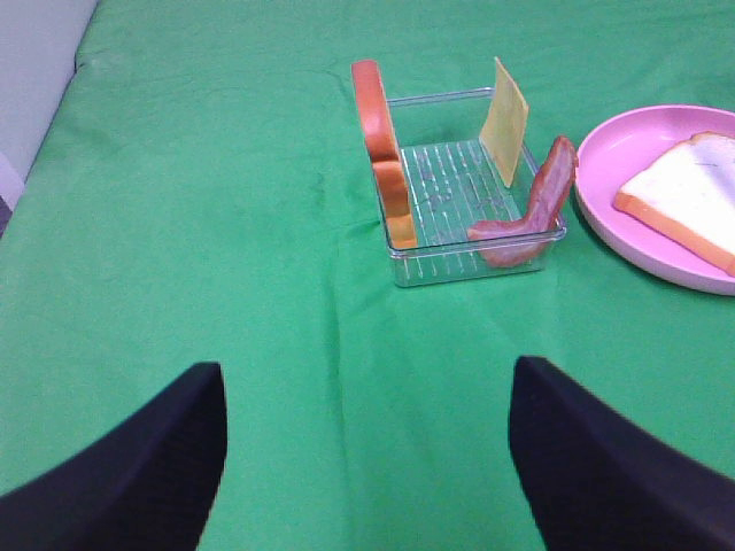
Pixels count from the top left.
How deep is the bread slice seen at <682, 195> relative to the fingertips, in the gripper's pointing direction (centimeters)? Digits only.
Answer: 33.7
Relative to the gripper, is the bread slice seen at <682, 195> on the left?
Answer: No.
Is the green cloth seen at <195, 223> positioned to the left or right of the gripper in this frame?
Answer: left
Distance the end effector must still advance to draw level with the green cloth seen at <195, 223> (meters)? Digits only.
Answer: 0.379
